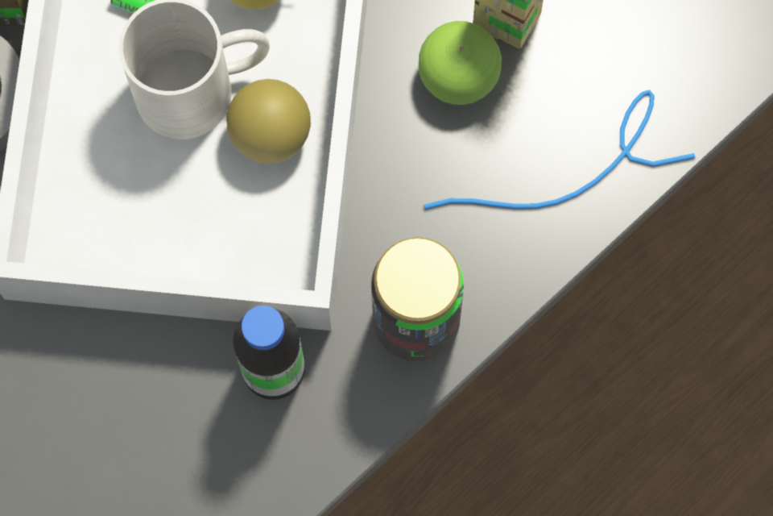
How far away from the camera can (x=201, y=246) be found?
6.006 ft

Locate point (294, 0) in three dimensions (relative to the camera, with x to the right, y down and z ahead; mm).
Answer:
(-75, -210, 1884)

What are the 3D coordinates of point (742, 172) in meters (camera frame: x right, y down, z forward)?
(0.431, -0.104, 2.793)

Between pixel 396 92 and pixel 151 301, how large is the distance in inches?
10.51

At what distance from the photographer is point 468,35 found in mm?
1815

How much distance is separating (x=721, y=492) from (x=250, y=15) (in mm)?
1063

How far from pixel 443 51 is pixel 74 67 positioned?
30.3 cm

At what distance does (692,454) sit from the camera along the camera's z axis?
8.871ft

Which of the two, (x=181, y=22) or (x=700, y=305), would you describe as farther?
(x=700, y=305)

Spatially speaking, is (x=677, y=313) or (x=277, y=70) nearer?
(x=277, y=70)

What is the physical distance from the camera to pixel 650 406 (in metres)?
2.719

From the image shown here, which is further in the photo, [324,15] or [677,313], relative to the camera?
[677,313]

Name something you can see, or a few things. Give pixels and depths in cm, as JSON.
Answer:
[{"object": "jar", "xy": [417, 299], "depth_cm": 168.5}, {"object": "mug", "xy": [178, 62], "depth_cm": 186.6}]

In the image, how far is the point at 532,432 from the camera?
8.896 ft

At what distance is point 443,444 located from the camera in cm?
270.9

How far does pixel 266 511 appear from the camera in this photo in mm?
1779

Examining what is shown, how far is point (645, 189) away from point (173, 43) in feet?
1.299

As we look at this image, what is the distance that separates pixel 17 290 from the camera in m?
1.790
